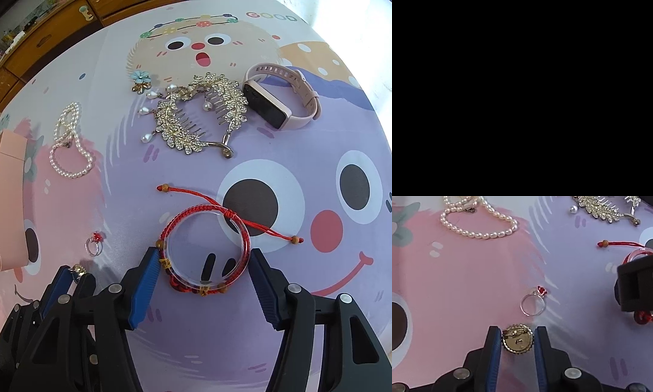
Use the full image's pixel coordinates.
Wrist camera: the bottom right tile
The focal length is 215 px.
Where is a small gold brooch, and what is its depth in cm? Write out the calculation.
Location: (518, 340)
Endpoints: (515, 324), (519, 354)
Span in the image = √((519 − 515)² + (354 − 324)²) = 30 px
Actual span ≈ 1.9 cm
Distance = focal length × actual span ÷ span in the image = 215 × 1.9 ÷ 30 = 13.6 cm
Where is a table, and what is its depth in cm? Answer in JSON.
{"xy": [461, 277], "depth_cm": 16.4}
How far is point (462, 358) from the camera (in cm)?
13.3
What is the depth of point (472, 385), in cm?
7.1
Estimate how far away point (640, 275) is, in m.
0.08
